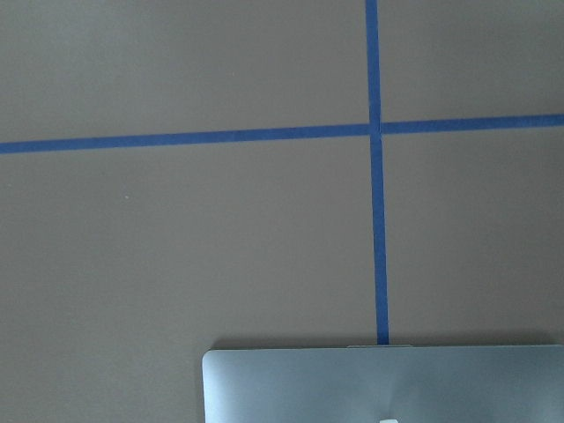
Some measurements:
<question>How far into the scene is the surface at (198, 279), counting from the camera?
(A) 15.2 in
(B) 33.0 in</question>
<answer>(A) 15.2 in</answer>
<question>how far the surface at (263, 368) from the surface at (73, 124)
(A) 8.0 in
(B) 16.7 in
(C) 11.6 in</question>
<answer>(C) 11.6 in</answer>
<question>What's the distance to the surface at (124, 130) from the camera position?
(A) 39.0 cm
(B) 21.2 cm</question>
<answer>(A) 39.0 cm</answer>
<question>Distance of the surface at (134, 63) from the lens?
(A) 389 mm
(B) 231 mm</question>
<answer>(A) 389 mm</answer>
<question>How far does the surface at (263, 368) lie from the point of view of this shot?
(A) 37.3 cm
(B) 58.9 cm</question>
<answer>(A) 37.3 cm</answer>
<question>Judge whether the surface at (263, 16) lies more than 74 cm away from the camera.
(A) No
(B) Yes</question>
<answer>(A) No</answer>
